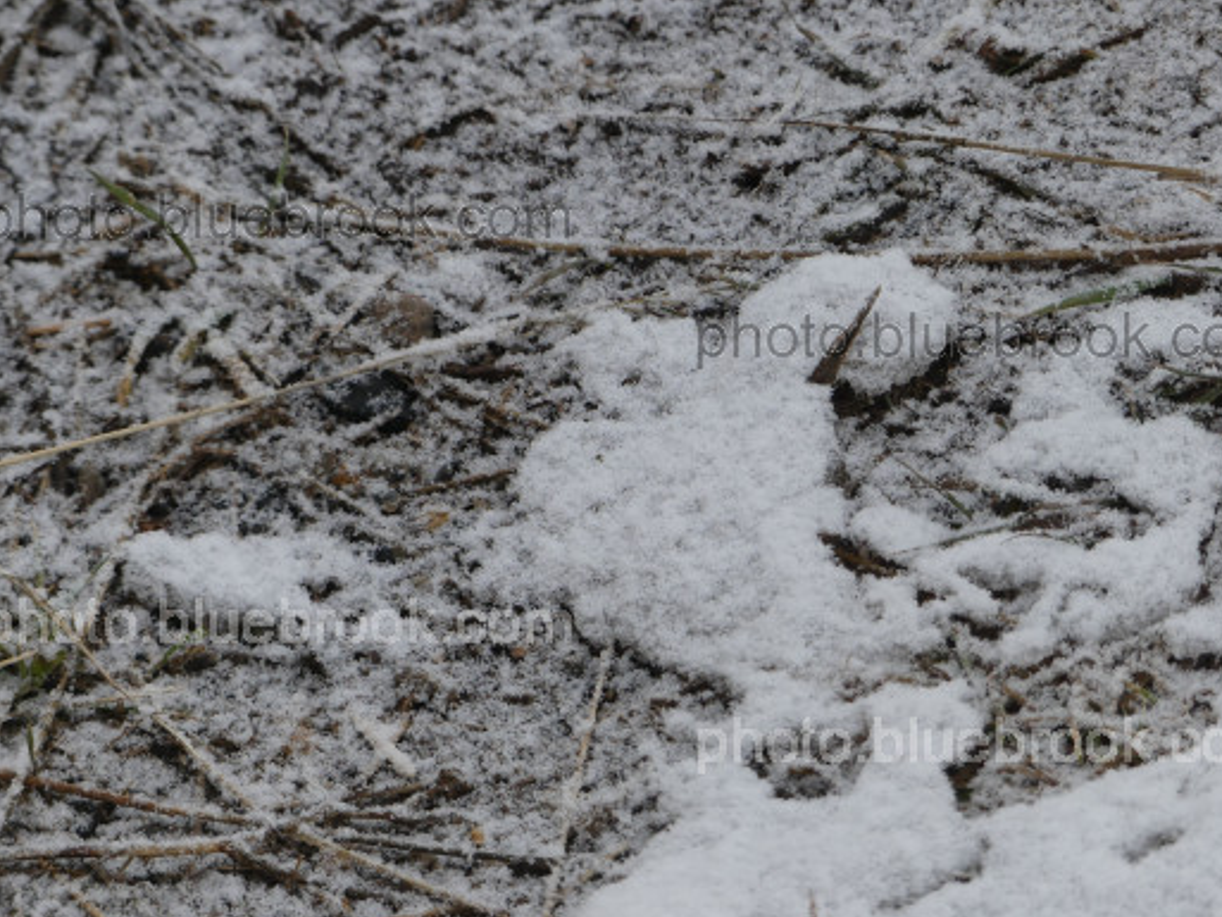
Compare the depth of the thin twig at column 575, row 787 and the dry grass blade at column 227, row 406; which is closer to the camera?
thin twig
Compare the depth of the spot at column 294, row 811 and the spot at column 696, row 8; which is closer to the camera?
spot at column 294, row 811
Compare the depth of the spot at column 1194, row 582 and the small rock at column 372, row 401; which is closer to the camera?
spot at column 1194, row 582
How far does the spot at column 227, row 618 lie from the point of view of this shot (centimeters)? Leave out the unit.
42.0
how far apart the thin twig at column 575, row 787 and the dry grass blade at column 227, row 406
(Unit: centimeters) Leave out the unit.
17.6
